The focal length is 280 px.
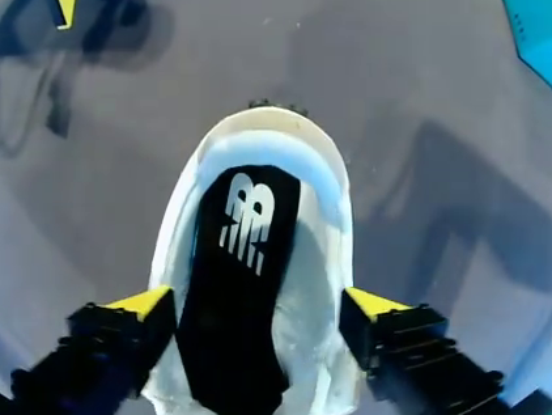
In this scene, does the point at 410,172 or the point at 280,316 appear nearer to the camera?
the point at 280,316

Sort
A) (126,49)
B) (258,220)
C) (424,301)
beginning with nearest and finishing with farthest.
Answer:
(258,220), (126,49), (424,301)

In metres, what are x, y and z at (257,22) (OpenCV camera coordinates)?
(-0.013, -0.150, 0.188)

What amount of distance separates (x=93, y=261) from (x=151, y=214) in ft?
0.231

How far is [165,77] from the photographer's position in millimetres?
185

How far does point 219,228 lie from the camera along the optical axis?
0.515ft

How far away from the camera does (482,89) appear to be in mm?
209

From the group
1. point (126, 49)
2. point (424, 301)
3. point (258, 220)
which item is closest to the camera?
point (258, 220)

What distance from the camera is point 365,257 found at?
207 millimetres

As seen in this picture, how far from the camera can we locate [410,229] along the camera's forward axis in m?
0.209

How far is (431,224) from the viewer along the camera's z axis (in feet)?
0.690

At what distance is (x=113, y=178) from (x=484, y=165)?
33.5 centimetres

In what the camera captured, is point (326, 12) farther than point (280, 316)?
Yes

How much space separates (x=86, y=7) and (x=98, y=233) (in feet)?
0.746

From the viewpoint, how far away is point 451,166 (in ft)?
0.686

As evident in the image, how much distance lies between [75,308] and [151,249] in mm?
107

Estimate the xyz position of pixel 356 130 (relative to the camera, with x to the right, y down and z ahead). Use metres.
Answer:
(0.062, -0.058, 0.200)

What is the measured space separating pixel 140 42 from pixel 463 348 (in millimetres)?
444

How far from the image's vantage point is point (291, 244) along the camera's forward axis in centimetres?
16.1

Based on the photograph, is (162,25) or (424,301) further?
(424,301)

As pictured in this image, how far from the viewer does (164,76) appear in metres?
0.185

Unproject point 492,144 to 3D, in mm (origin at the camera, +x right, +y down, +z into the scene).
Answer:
(224, -59, 213)

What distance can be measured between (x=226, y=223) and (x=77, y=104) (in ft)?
0.566
